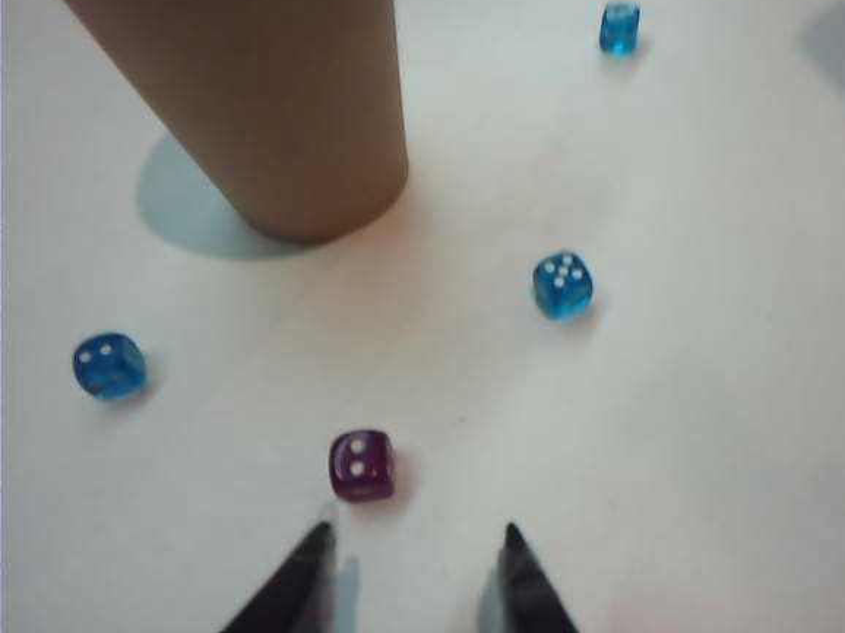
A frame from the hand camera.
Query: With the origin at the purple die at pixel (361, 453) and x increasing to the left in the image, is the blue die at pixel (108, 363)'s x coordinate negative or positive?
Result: Positive
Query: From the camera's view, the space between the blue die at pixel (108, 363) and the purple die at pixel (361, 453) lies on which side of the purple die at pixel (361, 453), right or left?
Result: Left
